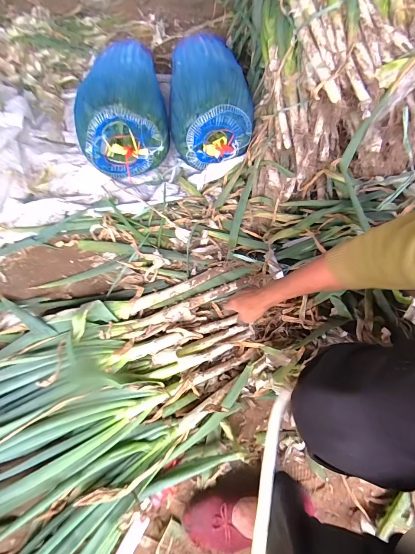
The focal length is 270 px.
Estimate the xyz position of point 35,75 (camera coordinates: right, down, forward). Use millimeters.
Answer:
(-796, -933, 1249)

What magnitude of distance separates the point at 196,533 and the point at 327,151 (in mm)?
952

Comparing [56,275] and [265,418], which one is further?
[56,275]

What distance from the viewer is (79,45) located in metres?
1.361

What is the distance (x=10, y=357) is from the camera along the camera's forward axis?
649 mm

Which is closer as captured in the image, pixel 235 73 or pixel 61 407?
pixel 61 407

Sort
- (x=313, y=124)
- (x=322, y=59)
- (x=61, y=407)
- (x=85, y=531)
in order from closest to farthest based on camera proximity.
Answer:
(x=85, y=531)
(x=61, y=407)
(x=322, y=59)
(x=313, y=124)

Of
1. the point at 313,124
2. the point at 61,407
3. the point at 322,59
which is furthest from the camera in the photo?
the point at 313,124

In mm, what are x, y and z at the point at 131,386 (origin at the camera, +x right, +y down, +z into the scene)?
(-175, 249, 615)

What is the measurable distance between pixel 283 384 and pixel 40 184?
3.341 ft

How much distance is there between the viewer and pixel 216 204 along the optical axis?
85.9 cm

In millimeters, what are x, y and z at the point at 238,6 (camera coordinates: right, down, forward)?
(119, -1022, 1017)

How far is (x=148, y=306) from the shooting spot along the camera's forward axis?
741 mm

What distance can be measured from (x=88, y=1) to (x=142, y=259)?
6.494 ft

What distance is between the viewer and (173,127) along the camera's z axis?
0.864 m

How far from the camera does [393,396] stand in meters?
0.236

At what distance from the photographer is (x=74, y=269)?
2.650 feet

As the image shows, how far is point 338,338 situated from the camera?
61.9 cm

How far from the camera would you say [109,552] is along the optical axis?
0.531 metres

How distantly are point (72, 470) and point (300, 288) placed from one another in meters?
0.591

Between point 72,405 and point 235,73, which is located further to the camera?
point 235,73

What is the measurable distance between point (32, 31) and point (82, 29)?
0.777 ft

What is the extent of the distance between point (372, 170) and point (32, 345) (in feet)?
3.263
